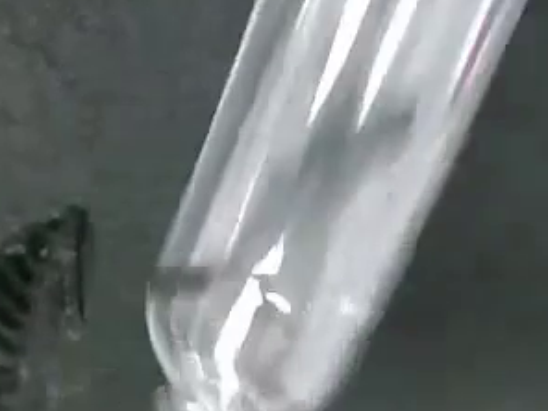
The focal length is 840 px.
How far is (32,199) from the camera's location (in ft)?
0.57

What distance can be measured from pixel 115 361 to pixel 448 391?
7.6 cm

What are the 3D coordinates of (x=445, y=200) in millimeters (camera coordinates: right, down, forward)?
(35, -1, 182)

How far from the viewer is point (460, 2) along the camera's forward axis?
0.16 metres

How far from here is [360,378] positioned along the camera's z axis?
0.659 ft

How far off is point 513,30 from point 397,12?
0.087 ft

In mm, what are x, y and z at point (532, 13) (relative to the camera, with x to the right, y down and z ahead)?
(49, -37, 165)

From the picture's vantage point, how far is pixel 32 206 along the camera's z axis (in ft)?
0.57

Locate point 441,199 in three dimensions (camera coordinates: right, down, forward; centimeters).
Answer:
(3.5, -0.2, 18.2)

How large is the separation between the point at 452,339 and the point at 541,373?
0.02 m

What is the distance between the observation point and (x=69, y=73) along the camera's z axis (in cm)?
16.1

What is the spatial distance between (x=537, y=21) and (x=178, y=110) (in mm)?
71

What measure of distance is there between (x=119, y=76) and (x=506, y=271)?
0.09 m

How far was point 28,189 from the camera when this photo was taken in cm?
17.2

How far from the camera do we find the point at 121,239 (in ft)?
0.58

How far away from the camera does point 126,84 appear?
0.536 ft

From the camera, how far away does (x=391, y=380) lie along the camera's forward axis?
0.20m
